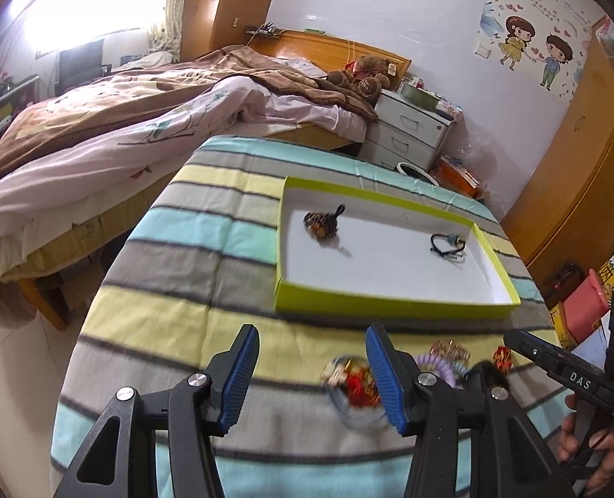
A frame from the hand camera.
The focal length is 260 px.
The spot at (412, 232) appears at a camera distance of 30.9 cm.
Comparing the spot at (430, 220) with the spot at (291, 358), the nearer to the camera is the spot at (291, 358).
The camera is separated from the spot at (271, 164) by 35.1 cm.
